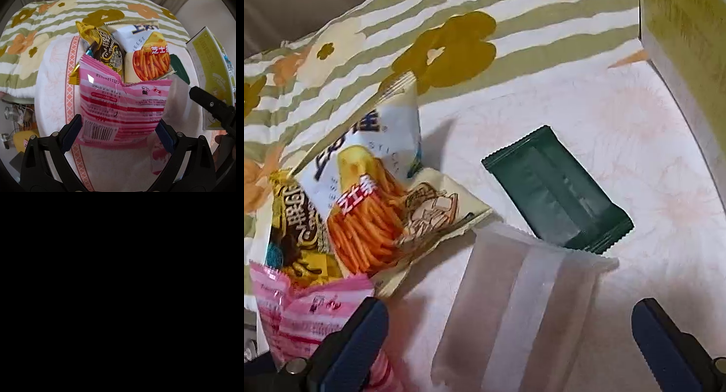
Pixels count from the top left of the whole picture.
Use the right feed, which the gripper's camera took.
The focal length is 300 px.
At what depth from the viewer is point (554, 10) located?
546mm

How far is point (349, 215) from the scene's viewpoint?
0.166 metres

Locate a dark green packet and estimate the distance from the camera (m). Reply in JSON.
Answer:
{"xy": [557, 196], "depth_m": 0.179}

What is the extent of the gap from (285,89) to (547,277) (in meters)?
1.084

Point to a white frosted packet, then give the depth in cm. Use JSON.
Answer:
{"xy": [518, 318], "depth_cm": 13.0}

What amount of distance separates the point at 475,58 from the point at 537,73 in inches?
5.62

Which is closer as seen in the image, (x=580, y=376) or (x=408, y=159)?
(x=580, y=376)

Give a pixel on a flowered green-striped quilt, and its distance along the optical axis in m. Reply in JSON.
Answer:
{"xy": [458, 44], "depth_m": 0.580}

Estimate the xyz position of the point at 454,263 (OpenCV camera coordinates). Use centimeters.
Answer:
(-2.0, 4.3, 19.1)

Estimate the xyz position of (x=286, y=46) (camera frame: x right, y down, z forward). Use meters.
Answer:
(-0.895, -0.680, 1.007)

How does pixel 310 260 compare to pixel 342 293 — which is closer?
pixel 342 293

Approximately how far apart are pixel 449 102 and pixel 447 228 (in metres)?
0.384

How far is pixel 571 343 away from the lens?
0.132 m

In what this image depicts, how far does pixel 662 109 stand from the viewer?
18.4 cm

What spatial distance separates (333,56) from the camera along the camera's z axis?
0.757 meters

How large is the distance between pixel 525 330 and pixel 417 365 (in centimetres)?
9.2

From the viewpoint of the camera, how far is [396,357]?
17.8 cm

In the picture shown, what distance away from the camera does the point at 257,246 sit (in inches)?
20.86

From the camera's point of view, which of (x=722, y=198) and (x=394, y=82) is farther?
(x=394, y=82)

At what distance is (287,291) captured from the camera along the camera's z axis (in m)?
0.157
